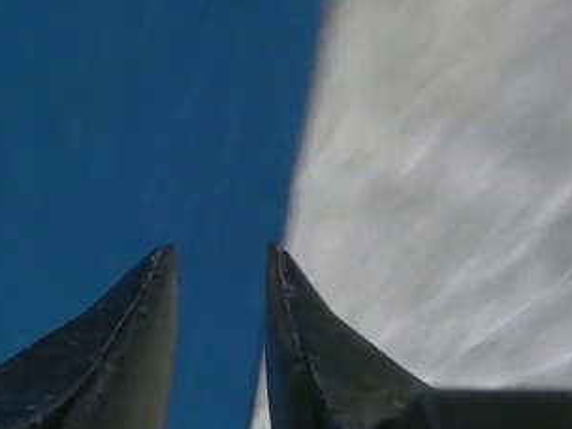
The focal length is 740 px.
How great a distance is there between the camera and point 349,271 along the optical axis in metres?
0.27

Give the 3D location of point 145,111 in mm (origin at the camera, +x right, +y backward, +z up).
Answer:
(-47, -245, 35)

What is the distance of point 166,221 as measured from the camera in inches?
10.15

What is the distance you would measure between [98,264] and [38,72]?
71mm

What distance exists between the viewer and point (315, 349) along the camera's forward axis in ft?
0.31

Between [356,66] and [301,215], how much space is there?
0.06 m

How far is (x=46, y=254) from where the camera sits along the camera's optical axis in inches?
10.45

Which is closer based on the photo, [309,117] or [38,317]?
[309,117]

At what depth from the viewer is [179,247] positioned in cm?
26.1

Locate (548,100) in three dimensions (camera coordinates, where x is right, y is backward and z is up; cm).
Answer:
(8.5, -24.1, 3.7)

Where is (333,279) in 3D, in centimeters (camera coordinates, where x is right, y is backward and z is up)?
(1.7, -26.7, -2.3)

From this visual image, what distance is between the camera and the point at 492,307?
0.27 metres

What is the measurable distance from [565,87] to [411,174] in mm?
56

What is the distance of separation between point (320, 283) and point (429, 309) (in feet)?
0.13

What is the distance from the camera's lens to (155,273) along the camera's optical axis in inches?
5.03

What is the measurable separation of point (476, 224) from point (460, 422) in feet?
0.76

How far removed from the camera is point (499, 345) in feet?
0.90

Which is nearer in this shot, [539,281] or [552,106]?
[552,106]

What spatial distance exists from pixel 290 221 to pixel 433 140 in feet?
0.18

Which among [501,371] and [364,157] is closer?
[364,157]

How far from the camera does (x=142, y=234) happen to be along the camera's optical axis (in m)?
0.26
